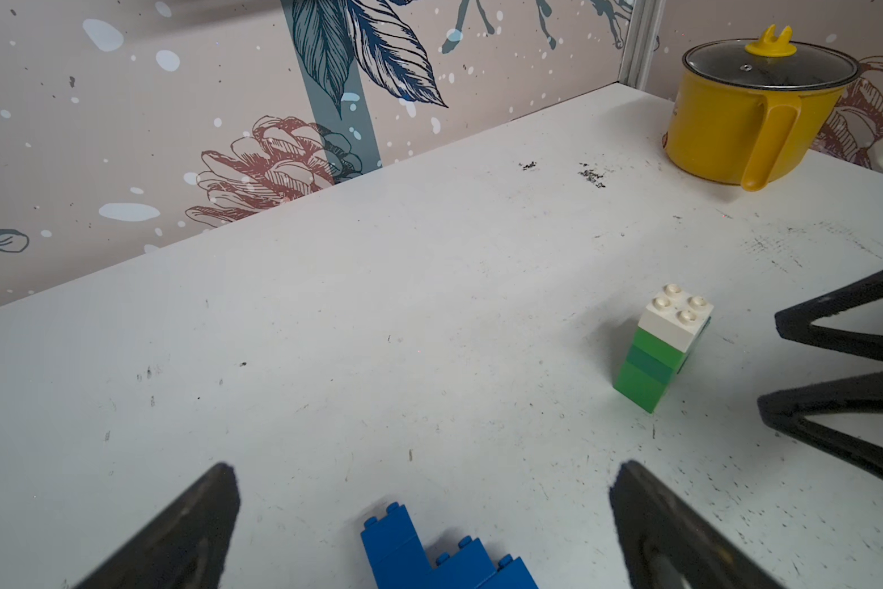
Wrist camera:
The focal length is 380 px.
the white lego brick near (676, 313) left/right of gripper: Right.
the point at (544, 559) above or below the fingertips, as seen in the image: Below.
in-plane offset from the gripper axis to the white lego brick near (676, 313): 16.9 cm to the right, 5.6 cm down.
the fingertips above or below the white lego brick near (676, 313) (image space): Below.
